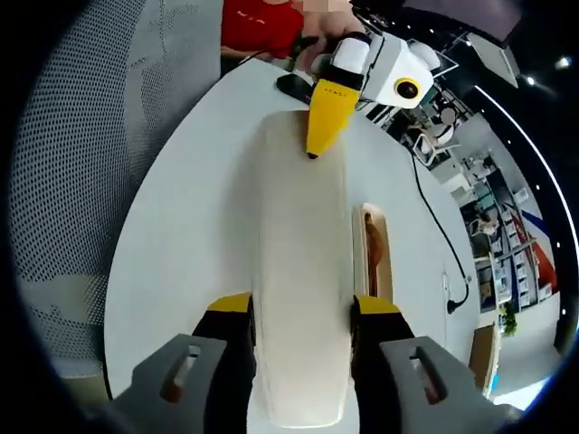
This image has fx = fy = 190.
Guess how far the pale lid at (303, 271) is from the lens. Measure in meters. roughly 0.095 m
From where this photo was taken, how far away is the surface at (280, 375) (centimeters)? roughly 7.9 cm
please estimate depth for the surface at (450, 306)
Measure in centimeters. roughly 31.1 cm
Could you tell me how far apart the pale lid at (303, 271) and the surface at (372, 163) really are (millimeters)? roughly 346 mm
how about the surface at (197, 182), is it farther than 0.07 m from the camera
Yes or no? yes
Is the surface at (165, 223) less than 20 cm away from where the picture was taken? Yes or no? yes
